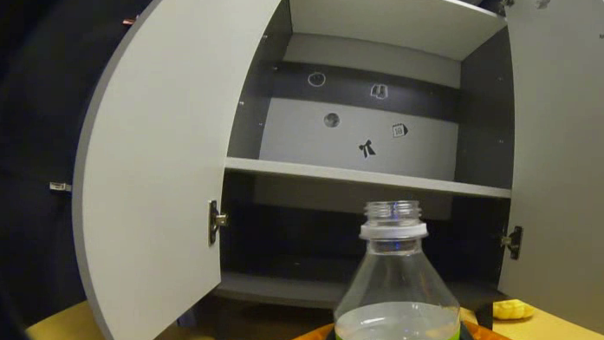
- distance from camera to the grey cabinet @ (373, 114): 662 mm
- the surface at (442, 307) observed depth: 91 mm
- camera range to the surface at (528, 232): 298 mm
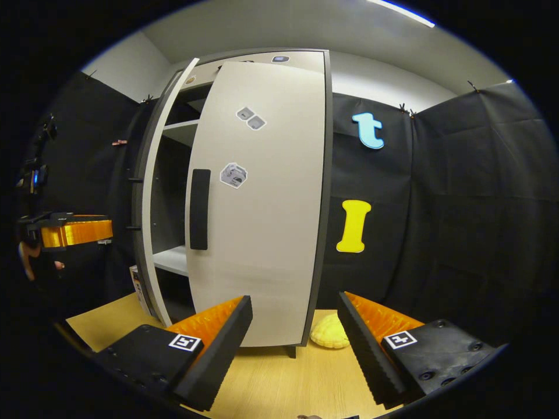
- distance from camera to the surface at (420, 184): 812 mm
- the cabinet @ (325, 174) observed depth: 351 mm
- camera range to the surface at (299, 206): 346 mm
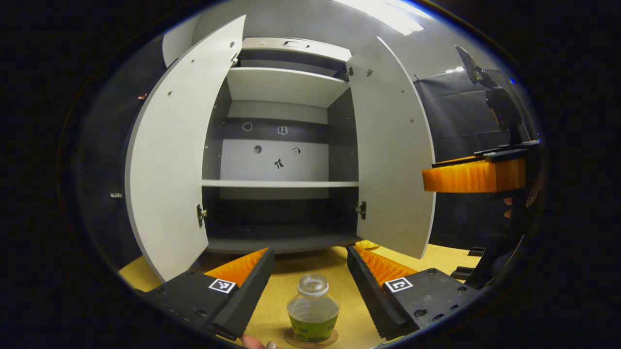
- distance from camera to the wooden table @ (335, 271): 442 mm
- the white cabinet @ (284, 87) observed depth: 547 mm
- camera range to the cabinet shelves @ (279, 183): 385 mm
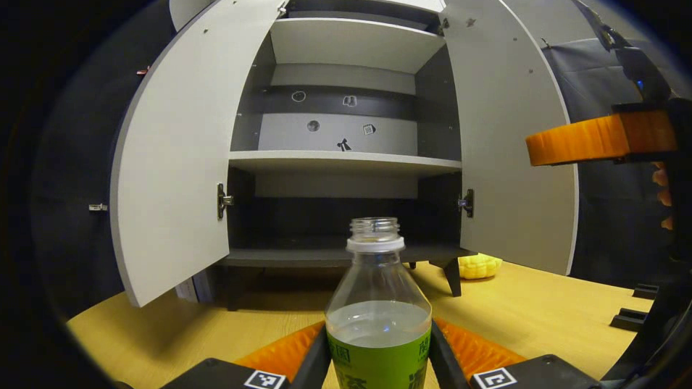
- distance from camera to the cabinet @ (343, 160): 417 mm
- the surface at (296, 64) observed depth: 681 mm
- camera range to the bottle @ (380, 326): 94 mm
